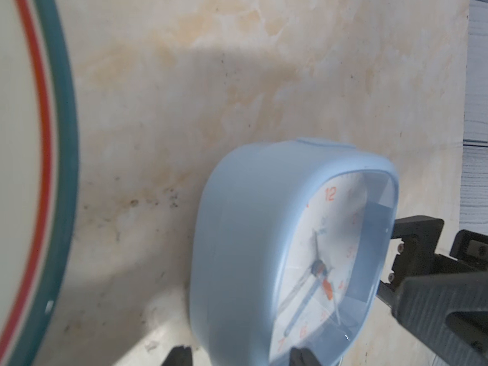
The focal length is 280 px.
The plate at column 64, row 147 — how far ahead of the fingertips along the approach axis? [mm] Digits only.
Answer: 10
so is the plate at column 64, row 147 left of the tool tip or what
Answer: yep
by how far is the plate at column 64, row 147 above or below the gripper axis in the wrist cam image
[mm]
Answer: 65 up
